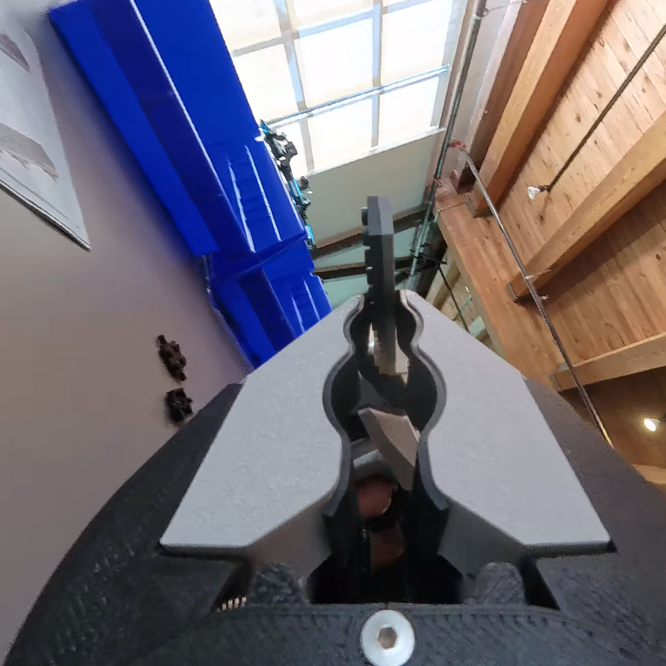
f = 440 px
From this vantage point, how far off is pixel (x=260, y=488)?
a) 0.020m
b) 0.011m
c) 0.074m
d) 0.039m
c
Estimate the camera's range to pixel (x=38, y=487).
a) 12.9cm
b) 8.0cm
a
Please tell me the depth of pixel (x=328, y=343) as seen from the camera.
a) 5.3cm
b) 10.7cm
b
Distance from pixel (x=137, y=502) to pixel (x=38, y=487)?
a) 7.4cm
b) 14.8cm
a
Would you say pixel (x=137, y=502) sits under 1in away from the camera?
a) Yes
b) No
b
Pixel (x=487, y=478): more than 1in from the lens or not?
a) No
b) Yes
b
